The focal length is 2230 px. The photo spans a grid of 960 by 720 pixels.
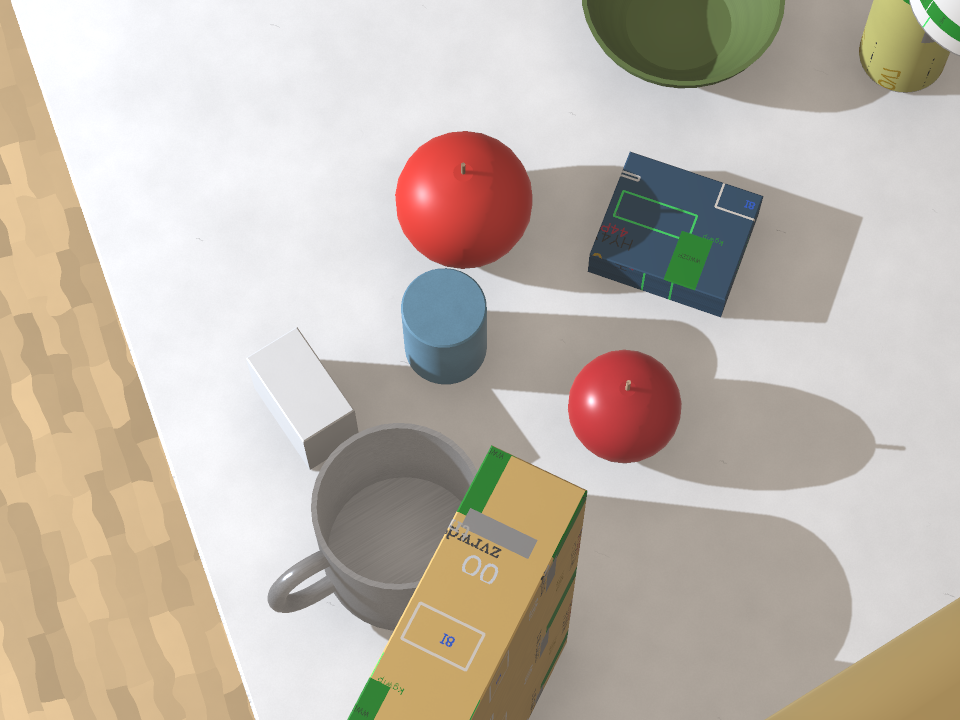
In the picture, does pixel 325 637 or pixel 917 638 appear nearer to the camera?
pixel 917 638

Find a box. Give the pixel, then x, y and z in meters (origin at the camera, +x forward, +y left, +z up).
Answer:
(674, 234), at (1.293, -0.113, 0.073)

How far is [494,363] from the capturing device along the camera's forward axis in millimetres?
1294

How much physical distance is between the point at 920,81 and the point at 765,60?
0.095 m

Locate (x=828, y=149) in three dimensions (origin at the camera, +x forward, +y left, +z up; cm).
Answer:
(134.2, -21.0, 12.7)

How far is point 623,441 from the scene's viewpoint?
1.228 meters

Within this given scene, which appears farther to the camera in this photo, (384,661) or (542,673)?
(542,673)

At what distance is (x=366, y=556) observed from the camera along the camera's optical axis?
49.16 inches

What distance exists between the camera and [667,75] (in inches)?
53.14

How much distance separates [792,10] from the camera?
1.376m

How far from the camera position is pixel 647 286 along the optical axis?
1301 millimetres

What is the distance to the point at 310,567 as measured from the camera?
117.0 cm

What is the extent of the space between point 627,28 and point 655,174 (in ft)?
0.372

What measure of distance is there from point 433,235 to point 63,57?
0.907ft

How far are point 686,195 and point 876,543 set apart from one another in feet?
0.752

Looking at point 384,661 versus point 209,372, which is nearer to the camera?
point 384,661

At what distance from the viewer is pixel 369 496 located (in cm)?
126.1

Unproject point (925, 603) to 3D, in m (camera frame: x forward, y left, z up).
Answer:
(1.242, -0.248, -0.136)
